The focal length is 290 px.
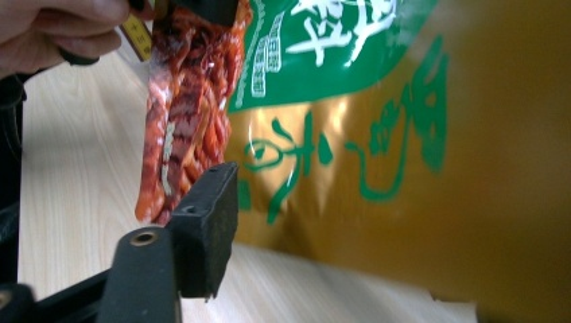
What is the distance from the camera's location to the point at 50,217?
244 millimetres

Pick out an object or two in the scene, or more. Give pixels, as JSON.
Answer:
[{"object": "gold panel", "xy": [404, 182]}]

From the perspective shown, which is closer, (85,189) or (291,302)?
(291,302)

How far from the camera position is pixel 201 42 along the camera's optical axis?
0.14 metres

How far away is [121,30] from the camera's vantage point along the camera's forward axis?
0.905ft

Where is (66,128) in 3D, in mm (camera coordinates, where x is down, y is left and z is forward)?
(-38, 254, 337)

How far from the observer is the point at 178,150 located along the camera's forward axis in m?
0.15

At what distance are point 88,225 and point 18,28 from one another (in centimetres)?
14.1

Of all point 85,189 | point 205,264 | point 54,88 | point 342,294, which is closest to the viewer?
point 205,264

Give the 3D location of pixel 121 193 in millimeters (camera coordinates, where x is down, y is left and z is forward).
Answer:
(26, 136, 242)

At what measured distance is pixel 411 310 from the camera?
0.14 meters

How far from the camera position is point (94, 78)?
412mm

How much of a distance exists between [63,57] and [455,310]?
268 mm

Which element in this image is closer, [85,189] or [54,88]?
[85,189]

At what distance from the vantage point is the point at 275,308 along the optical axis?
15.5cm

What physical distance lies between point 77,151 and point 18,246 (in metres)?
0.10

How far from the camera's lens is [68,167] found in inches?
11.23
